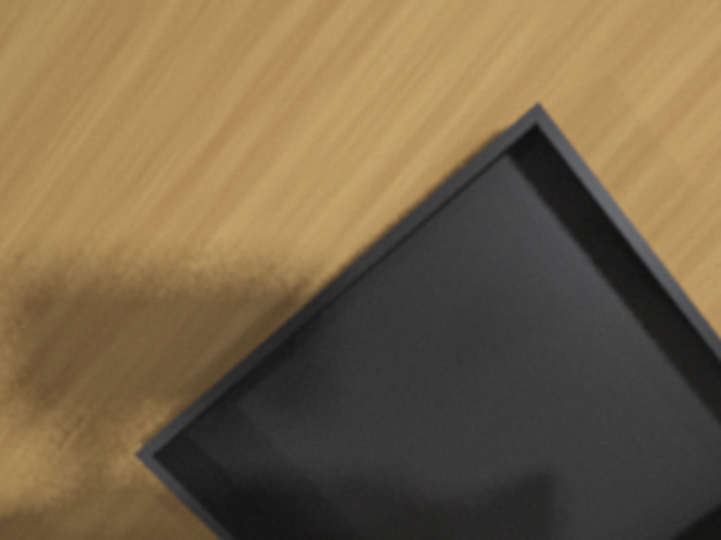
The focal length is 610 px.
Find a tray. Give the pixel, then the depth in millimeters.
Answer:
[488,447], 150 millimeters

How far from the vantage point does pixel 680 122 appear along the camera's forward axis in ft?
0.457

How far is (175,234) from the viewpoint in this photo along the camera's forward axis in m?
0.166

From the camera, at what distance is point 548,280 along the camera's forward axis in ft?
0.475

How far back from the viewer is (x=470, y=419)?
0.495 ft

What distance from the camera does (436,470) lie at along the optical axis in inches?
6.05

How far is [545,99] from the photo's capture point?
0.145 metres

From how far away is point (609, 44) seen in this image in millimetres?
142

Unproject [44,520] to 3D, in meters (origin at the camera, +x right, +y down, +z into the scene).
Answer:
(-0.084, 0.070, 0.179)

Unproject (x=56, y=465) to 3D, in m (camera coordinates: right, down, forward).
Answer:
(-0.079, 0.054, 0.177)

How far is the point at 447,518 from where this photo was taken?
0.154 m
